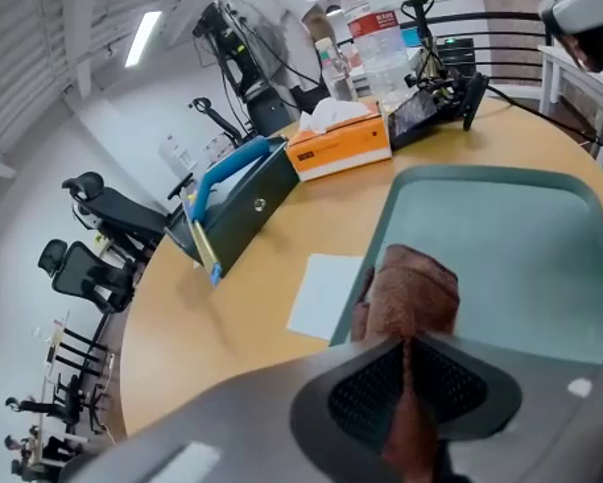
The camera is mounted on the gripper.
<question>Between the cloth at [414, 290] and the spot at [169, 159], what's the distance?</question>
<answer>160.7 inches</answer>
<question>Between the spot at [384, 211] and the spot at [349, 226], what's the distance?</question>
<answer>1.9 inches</answer>
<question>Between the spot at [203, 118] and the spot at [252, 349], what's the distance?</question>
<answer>167.1 inches</answer>
